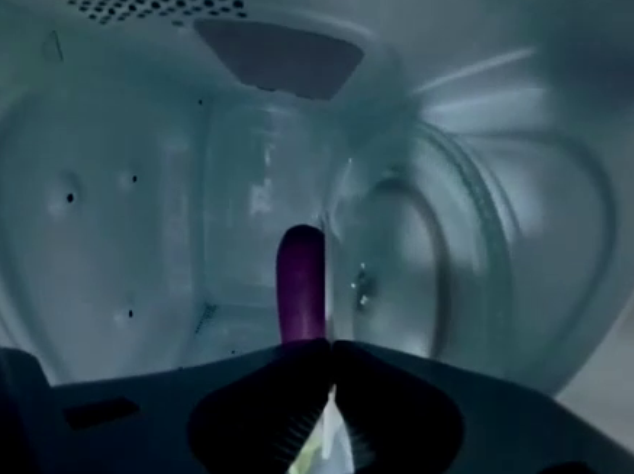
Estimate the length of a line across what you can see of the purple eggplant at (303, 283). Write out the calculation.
Actual size ≈ 3.1 cm
Edges: (277, 284), (324, 283)
Size in the image = √((324 - 277)² + (284 - 283)²) = 47 px
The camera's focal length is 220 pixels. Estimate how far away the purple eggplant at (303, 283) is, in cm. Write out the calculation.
Depth = focal length × actual size / size in the image = 220 × 3.1 / 47 = 14.5 cm
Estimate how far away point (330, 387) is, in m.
0.099
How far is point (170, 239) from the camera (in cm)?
20.5
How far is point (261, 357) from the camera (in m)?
0.076
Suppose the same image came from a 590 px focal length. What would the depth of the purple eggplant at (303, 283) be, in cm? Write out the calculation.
Depth = focal length × actual size / size in the image = 590 × 3.1 / 47 = 38.9 cm
